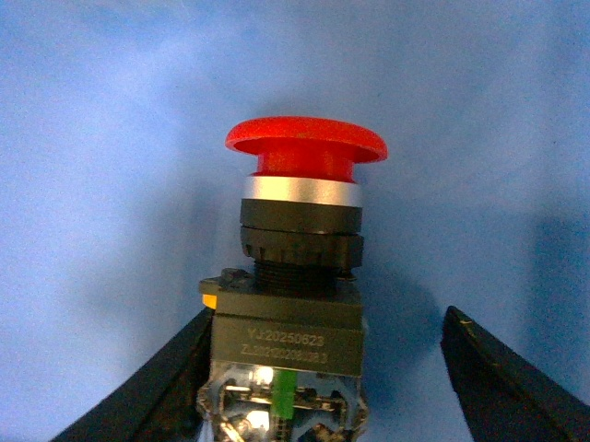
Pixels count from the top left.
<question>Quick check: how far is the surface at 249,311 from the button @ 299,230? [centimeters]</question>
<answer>I get 2.1 centimeters.</answer>
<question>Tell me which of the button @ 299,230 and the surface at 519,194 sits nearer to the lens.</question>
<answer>the button @ 299,230</answer>
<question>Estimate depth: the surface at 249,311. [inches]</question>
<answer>Maybe 3.2 inches.</answer>
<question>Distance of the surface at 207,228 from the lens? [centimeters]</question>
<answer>11.5 centimeters.</answer>
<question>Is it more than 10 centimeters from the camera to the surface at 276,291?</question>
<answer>no</answer>
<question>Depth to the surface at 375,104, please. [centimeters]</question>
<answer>Somewhere near 11.3 centimeters.</answer>
